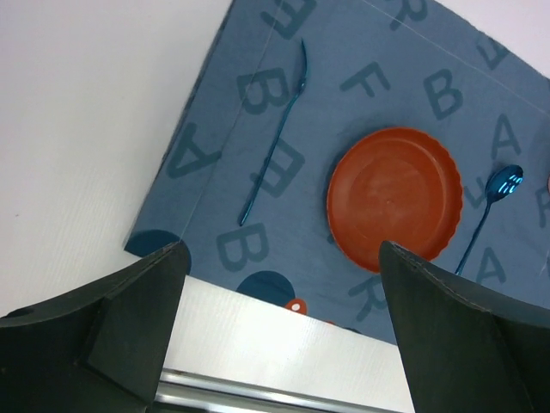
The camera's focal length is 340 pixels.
Estimate depth: the spot at pixel (20, 100).
(A) 32 centimetres (B) 22 centimetres
Answer: A
If you measured from the camera, how much farther would the spot at pixel (375, 385) be than the spot at pixel (22, 135)?
(A) 6 centimetres (B) 3 centimetres (C) 22 centimetres (D) 11 centimetres
Answer: D
What is the true 3D distance from the spot at pixel (240, 172) to the spot at pixel (149, 174)?
(A) 4 centimetres (B) 9 centimetres (C) 20 centimetres
Answer: B
What's the camera depth reading for the spot at pixel (149, 174)?
(A) 35 centimetres (B) 19 centimetres (C) 62 centimetres (D) 11 centimetres
Answer: A
How far are the spot at pixel (375, 385) and the spot at pixel (20, 100) from each other?
(A) 51 centimetres (B) 22 centimetres (C) 34 centimetres
Answer: A
The spot at pixel (393, 338) nearer to the lens than the spot at pixel (240, 172)?
(A) No (B) Yes
Answer: A
